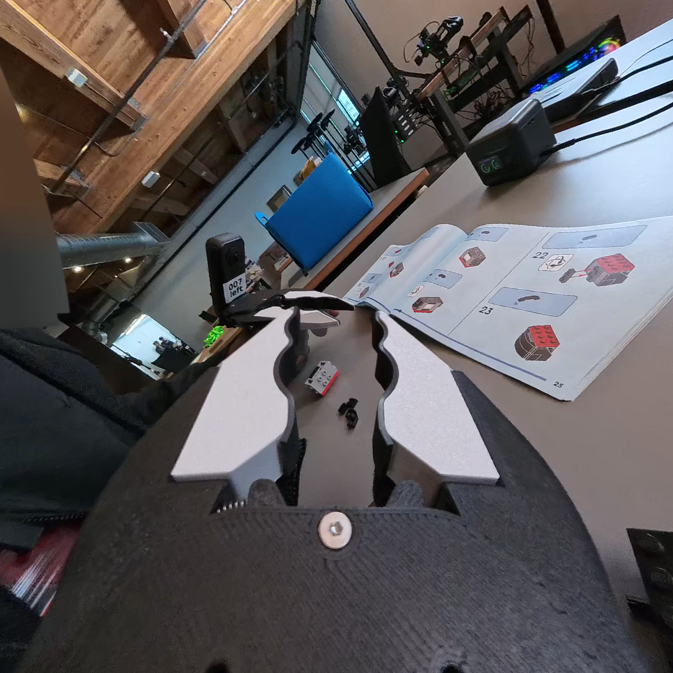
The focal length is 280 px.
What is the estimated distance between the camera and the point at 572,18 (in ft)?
6.610

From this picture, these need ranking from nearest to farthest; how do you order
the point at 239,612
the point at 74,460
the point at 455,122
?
the point at 239,612 → the point at 74,460 → the point at 455,122

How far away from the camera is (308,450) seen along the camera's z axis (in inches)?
10.02

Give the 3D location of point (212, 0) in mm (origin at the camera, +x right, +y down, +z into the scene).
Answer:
(-1509, -4085, 3430)

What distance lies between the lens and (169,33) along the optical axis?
330.1 cm

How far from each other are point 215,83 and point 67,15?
155.0 centimetres

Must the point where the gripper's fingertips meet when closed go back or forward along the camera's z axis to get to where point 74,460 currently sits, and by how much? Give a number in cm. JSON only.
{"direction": "forward", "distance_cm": 7.3}

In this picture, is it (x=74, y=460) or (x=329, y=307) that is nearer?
(x=74, y=460)

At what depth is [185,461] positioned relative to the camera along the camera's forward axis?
2.56 inches

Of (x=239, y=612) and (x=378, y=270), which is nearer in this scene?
(x=239, y=612)

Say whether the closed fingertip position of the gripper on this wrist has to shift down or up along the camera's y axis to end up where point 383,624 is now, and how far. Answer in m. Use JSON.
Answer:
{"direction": "down", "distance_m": 0.056}

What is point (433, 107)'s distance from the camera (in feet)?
7.293

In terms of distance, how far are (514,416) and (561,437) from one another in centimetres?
2.3

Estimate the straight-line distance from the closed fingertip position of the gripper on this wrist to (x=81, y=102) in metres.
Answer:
4.788

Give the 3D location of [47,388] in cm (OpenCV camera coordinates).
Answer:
(-25.6, 4.6, 25.0)

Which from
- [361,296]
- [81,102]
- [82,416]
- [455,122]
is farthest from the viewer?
[81,102]

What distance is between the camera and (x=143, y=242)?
16.094 ft

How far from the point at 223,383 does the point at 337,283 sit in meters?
0.512

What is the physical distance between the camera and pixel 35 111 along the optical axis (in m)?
2.823

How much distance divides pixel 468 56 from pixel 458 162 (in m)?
2.389

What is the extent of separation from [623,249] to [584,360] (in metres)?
0.084

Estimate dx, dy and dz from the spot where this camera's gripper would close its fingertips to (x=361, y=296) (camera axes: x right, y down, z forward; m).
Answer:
(0.039, -0.046, 0.274)

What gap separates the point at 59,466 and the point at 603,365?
359 millimetres

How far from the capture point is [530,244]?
227 millimetres

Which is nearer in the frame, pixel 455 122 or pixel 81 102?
pixel 455 122

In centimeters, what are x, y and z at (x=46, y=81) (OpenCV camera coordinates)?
(-274.3, -240.9, 266.7)

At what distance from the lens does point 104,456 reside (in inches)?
9.69
